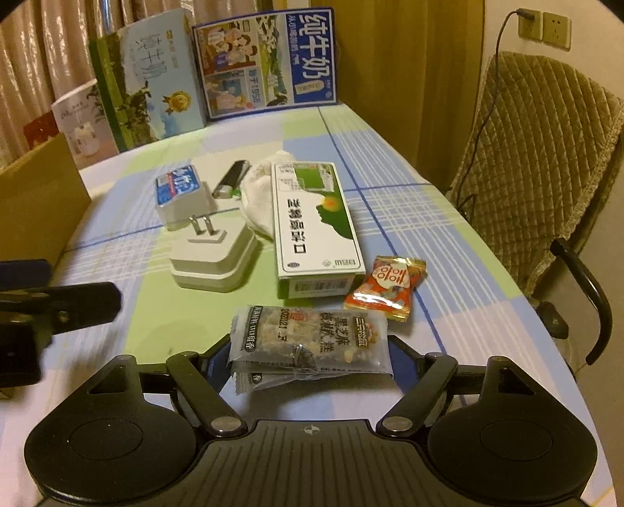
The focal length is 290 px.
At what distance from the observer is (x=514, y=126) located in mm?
514

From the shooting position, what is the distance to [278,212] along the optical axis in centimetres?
20.6

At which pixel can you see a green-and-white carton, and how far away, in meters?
[316,226], 0.202 meters

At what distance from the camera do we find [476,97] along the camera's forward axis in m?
0.675

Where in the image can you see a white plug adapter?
(212, 259)

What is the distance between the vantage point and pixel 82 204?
13.38 inches

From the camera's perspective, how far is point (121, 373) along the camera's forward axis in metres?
0.071

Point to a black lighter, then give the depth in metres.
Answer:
[232,179], 0.336 metres

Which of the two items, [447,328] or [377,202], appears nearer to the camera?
[447,328]

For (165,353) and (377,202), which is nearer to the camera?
(165,353)

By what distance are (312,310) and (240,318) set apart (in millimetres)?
34

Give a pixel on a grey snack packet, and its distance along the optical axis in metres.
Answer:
(312, 343), 0.124 metres

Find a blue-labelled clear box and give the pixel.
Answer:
[179,189]

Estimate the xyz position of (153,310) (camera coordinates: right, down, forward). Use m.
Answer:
(-0.128, 0.033, 0.213)

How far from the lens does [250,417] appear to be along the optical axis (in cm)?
15.1

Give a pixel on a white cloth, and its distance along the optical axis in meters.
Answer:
(259,199), 0.251 meters

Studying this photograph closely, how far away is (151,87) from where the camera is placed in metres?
0.430

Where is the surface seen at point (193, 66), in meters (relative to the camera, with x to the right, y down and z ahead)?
(-0.229, -0.398, 0.434)

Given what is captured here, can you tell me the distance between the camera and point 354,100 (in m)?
0.647

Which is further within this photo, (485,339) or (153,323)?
(153,323)

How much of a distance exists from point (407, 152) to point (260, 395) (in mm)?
819

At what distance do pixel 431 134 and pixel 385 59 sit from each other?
0.279 meters

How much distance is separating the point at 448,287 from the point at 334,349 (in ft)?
0.426
